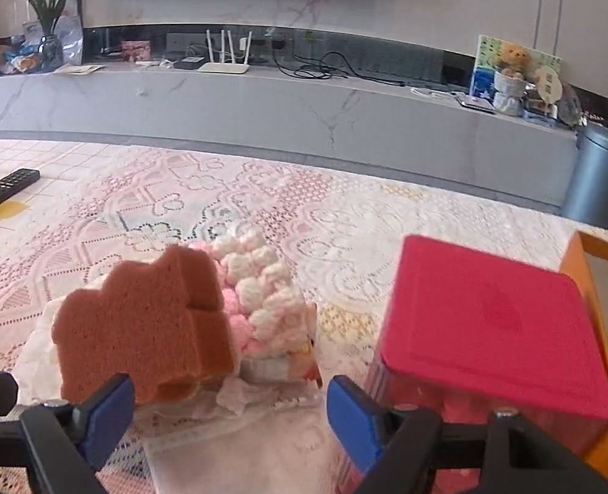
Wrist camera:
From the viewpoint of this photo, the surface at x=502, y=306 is 22.3 centimeters away.
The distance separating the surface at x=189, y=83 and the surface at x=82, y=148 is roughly 118.8 centimeters.
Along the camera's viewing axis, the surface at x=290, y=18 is 179.3 centimeters out.
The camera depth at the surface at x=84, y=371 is 23.0 centimeters.
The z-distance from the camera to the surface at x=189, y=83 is 175.1 centimeters.
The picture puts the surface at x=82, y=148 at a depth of 68.0 centimeters.
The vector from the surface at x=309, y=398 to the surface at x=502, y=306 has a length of 14.7 centimeters.
